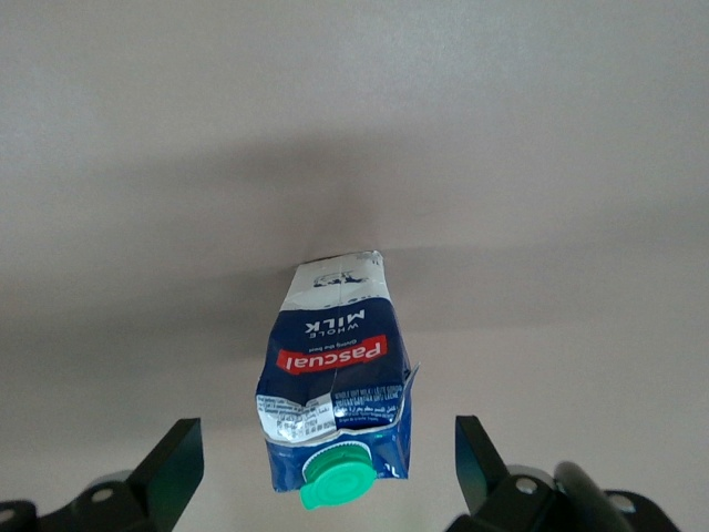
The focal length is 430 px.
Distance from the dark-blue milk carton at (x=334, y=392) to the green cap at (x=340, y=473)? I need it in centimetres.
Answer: 3.6 cm
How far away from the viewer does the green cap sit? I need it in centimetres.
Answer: 18.4 cm
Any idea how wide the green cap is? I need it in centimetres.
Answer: 3.2 cm
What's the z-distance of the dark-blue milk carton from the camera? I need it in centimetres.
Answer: 18.1 cm
